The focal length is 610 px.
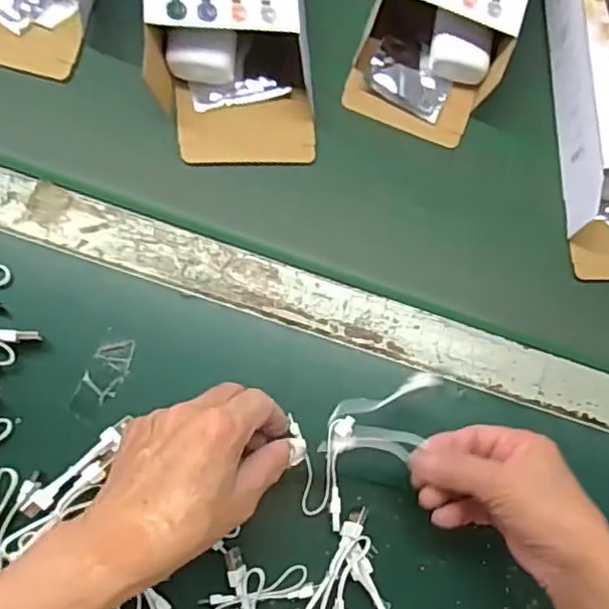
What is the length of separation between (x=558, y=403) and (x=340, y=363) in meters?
0.162

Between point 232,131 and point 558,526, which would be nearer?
point 558,526

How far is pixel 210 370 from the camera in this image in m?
0.429

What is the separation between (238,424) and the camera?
12.73 inches

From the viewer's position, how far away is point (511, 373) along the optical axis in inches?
16.72

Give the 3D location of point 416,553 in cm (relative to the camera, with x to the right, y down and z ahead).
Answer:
(7.5, 17.0, 38.6)

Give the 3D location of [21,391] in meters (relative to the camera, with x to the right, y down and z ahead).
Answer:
(-0.174, 0.061, 0.421)

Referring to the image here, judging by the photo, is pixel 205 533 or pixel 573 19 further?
pixel 573 19

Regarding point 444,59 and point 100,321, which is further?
point 444,59

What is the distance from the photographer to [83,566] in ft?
0.919

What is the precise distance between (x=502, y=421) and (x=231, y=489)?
0.199 meters

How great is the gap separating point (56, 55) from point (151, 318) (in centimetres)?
20.0

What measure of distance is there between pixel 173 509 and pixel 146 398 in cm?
13.6

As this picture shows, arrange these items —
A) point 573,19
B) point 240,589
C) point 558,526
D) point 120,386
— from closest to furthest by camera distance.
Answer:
point 558,526
point 240,589
point 120,386
point 573,19

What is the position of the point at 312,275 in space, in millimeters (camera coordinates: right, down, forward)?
(9, -16, 449)

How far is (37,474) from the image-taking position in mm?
399

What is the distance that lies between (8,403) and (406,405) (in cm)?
25.2

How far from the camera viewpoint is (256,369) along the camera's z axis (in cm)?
43.0

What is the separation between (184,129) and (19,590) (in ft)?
1.065

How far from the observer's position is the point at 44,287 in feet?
1.450

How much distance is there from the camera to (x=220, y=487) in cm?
31.2

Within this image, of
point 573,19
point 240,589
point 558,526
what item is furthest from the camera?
point 573,19

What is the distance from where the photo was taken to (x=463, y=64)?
48.3cm
